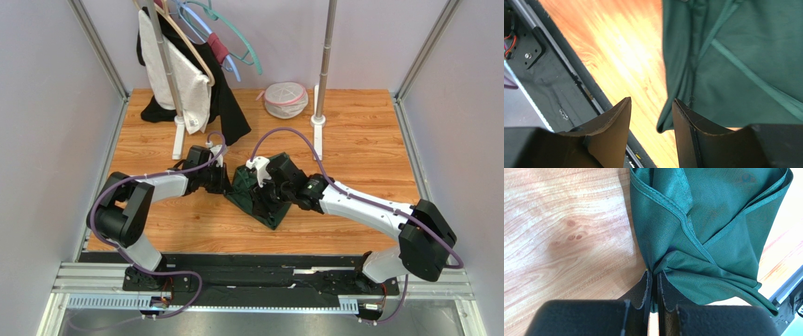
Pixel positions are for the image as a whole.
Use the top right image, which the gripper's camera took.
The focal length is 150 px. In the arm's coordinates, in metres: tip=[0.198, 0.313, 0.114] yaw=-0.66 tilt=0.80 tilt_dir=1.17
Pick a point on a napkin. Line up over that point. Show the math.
Napkin: pixel (750, 69)
Where the gripper would land: (667, 87)
Gap right in the picture ~ 0.115 m
Gap up in the picture ~ 0.028 m
Picture right, in the arm's axes = (cos(yaw), sin(yaw)) = (cos(-0.66), sin(-0.66)) = (0.790, -0.613)
Picture up, in the arm's axes = (-sin(yaw), cos(yaw)) = (0.613, 0.790)
Move = gap right * picture right + gap up * picture up = 0.115 * (0.790, -0.613) + 0.028 * (0.613, 0.790) = (0.108, -0.048) m
Goal = tip + move = (0.198, 0.313) + (0.108, -0.048) = (0.306, 0.265) m
Length of the move = sqrt(0.108**2 + (-0.048)**2) = 0.118 m
Lined up before the move (within 0.02 m)? 0.118 >= 0.02, so no
